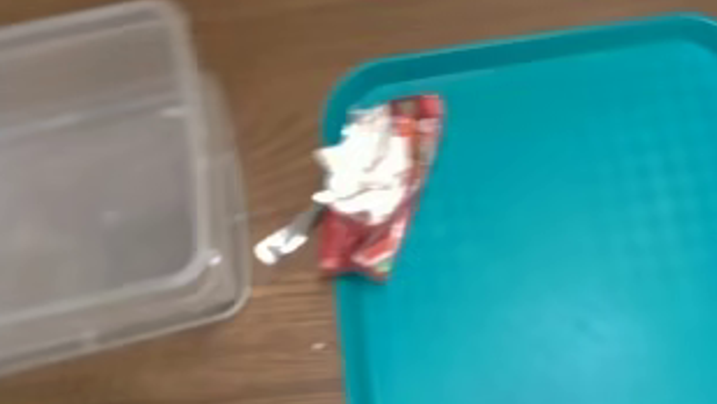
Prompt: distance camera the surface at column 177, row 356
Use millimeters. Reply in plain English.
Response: Its depth is about 508 millimeters.

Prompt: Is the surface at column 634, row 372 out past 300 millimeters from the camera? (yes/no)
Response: Yes

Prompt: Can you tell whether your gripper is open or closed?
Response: No, the gripper's fingers can't be seen in this view, so I can't tell if it is open or closed.

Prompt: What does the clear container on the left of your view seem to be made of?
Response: It seems to be made of clear plastic.

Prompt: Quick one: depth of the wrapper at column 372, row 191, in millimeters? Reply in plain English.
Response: Looks like 497 millimeters.

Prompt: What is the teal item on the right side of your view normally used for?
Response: Carrying or serving food

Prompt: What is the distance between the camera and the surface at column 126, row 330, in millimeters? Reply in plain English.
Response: Roughly 509 millimeters from the viewpoint.

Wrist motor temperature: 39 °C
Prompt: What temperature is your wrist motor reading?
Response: 39 °C

